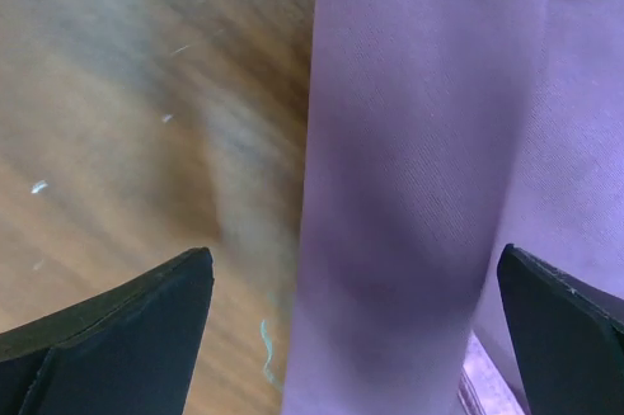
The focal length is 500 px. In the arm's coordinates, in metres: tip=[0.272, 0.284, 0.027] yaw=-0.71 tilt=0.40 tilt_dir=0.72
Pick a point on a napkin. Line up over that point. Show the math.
Napkin: at (406, 204)
Where the gripper would land: (353, 258)
Offset right in the image ≈ 0.014 m
Offset up in the image ≈ 0.021 m
Image right, in the arm's axes = (cos(yaw), sin(yaw)) = (cos(-0.71), sin(-0.71)) = (0.758, -0.652)
Image up, in the arm's axes = (-sin(yaw), cos(yaw)) = (0.652, 0.758)
Move = offset right × image right + offset up × image up = 0.014 × (0.758, -0.652) + 0.021 × (0.652, 0.758) = (0.024, 0.007) m
New position = tip + move = (0.272, 0.284) + (0.024, 0.007) = (0.296, 0.291) m
Distance to move = √(0.024² + 0.007²) = 0.025 m
Lined up to begin with (within 0.02 m)? 0.025 ≥ 0.02, so no
